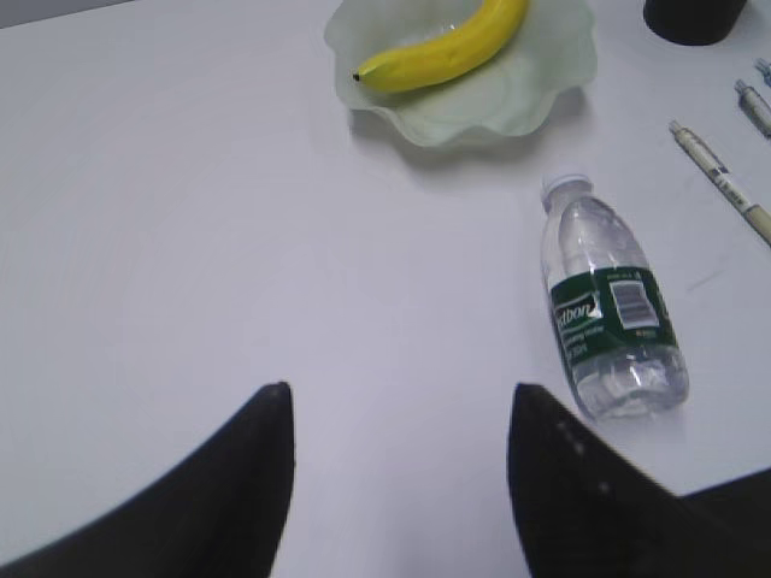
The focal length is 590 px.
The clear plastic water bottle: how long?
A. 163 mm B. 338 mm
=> A. 163 mm
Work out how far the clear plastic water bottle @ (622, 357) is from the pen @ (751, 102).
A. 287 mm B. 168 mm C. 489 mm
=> A. 287 mm
